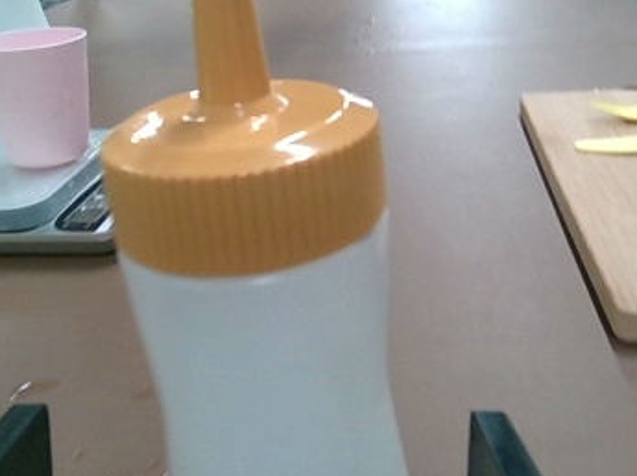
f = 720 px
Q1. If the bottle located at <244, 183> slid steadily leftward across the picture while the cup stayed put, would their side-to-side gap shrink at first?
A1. yes

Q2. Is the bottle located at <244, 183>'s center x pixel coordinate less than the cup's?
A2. no

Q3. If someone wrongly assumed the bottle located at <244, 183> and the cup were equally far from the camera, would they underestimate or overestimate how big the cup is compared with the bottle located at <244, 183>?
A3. underestimate

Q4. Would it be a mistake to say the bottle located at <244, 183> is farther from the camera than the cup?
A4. yes

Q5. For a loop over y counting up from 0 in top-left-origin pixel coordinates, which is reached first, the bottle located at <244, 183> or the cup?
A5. the cup

